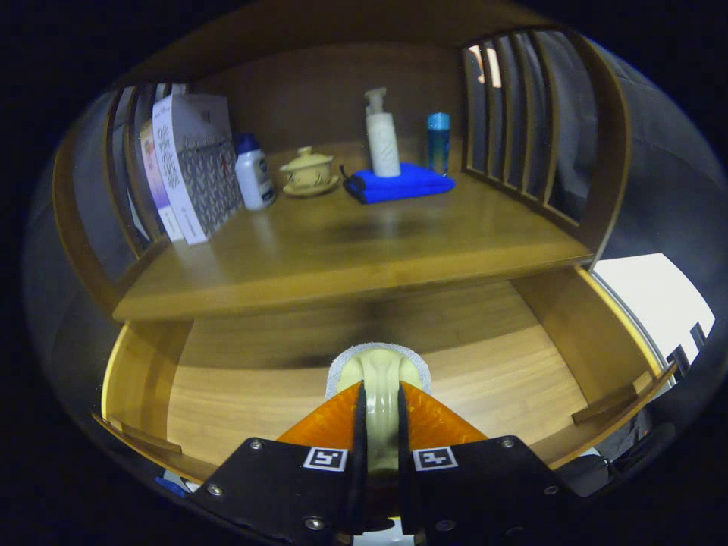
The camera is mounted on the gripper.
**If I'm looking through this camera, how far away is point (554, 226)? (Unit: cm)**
Close to 22.7 centimetres.

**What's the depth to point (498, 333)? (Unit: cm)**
25.4 centimetres from the camera.

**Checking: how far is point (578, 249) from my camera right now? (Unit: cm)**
Depth: 18.3 centimetres.

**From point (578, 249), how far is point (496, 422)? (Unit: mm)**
Just about 215 millimetres.

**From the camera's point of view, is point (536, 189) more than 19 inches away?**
no

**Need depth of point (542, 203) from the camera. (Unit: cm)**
24.8 centimetres, roughly.

